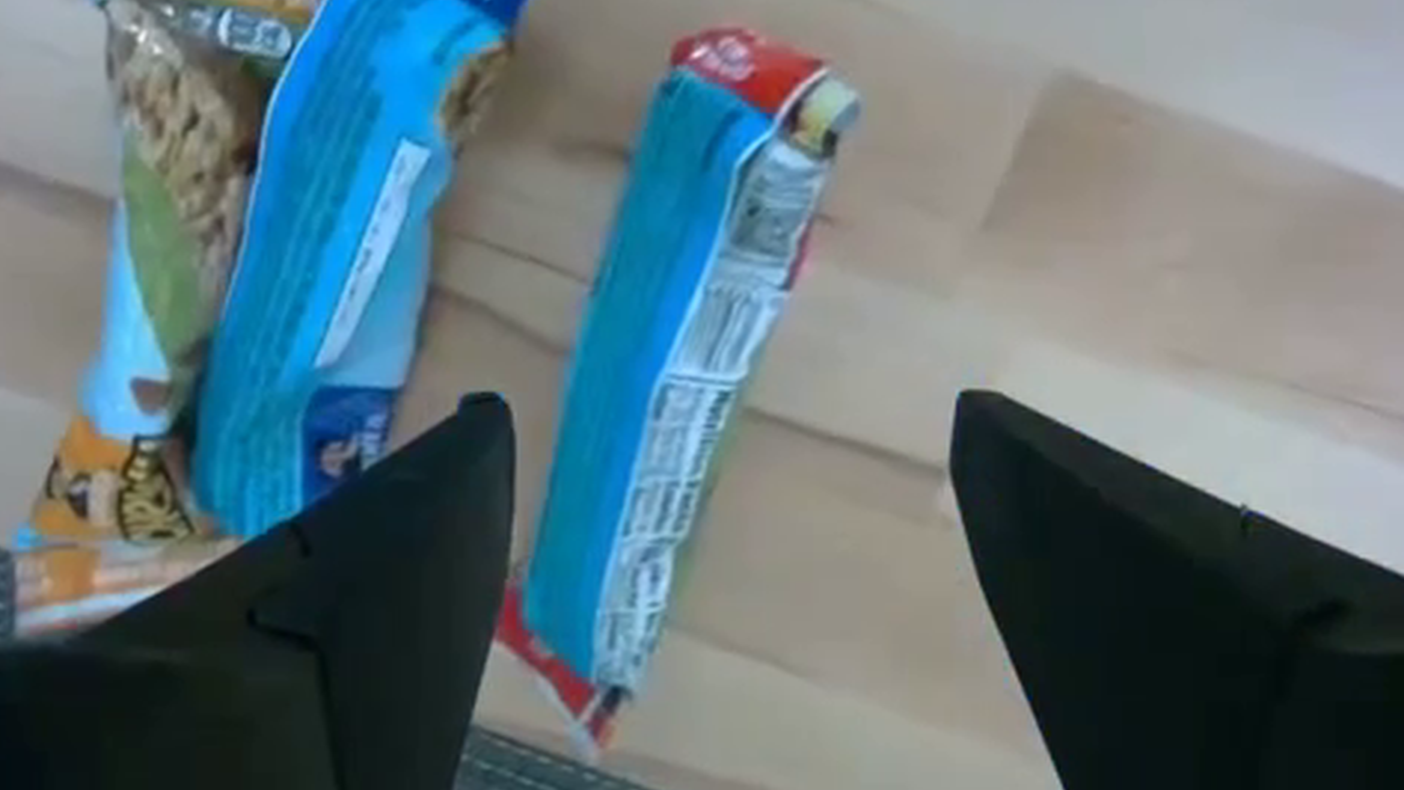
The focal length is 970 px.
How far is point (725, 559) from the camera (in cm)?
19.5
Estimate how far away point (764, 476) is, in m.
0.19
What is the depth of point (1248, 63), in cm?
15.0
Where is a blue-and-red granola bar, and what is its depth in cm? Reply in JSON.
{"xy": [678, 357], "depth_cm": 15.5}
